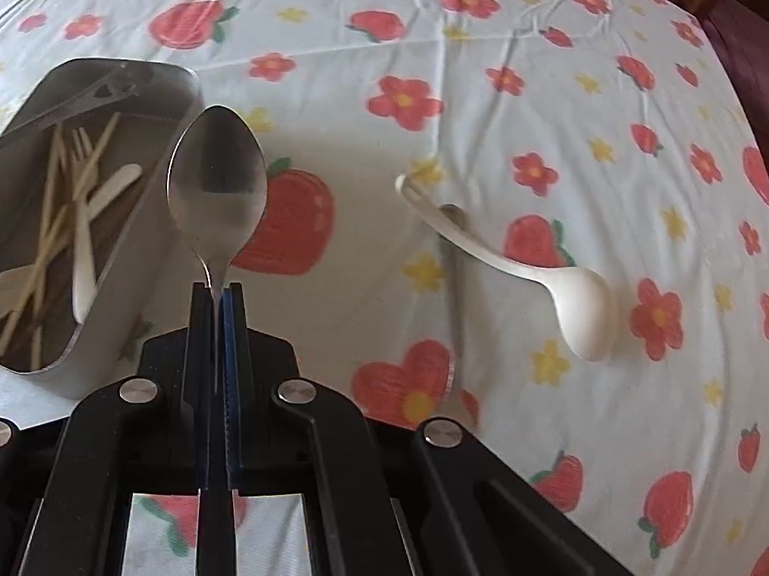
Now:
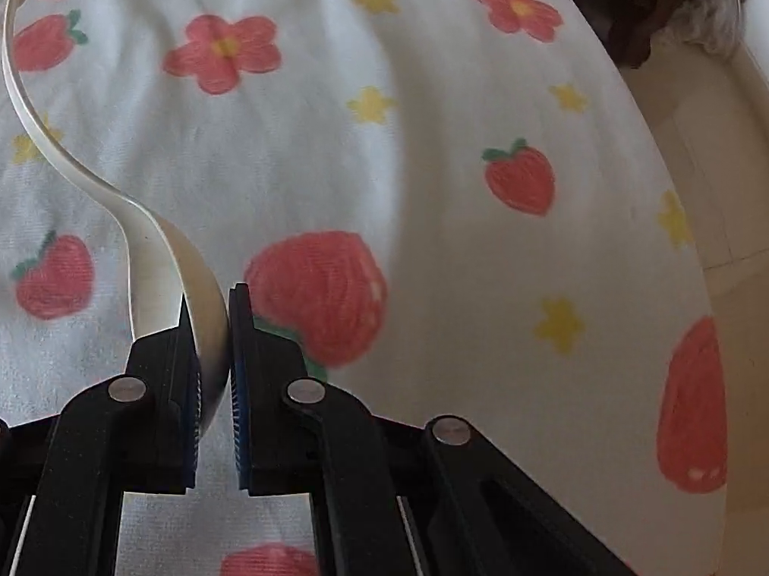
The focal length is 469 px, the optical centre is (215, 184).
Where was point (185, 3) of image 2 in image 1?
[634, 255]
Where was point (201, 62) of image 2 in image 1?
[647, 327]
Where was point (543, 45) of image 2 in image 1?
out of view
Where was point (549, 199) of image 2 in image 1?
[753, 463]
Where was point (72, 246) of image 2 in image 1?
[572, 464]
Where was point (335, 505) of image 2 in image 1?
on the gripper
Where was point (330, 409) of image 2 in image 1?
on the gripper
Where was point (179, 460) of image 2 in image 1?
on the gripper
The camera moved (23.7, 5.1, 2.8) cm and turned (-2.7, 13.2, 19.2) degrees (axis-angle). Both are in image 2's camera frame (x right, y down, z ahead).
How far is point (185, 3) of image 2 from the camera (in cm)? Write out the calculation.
Same point in image 1: (634, 255)
Lens distortion: too large to triangulate
Estimated depth ≈ 24.2 cm
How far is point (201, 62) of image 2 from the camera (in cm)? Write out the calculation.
Same point in image 1: (647, 327)
Lens distortion: too large to triangulate
Estimated depth ≈ 21.6 cm
